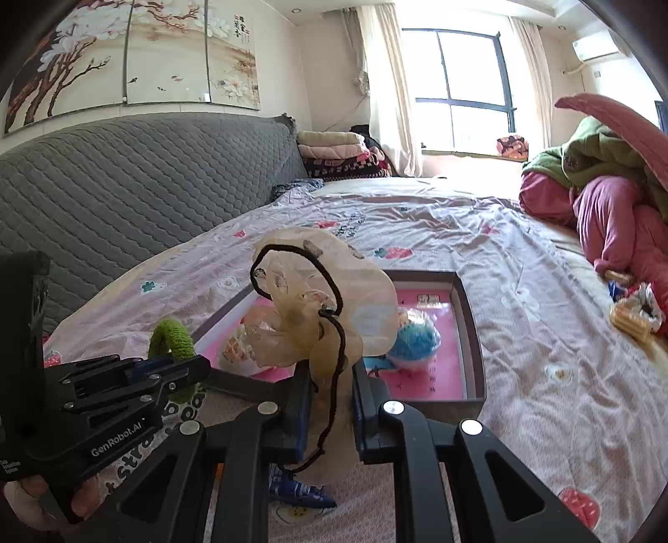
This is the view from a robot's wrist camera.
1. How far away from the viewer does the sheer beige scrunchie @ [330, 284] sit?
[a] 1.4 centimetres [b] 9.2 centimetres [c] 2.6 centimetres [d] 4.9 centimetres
b
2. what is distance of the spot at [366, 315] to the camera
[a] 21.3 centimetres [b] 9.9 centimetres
b
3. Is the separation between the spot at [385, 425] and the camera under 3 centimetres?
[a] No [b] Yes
a
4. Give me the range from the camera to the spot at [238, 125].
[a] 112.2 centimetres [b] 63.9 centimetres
a
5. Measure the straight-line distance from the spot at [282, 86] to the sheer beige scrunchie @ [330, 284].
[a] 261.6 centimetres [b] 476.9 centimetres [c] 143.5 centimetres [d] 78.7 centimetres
a
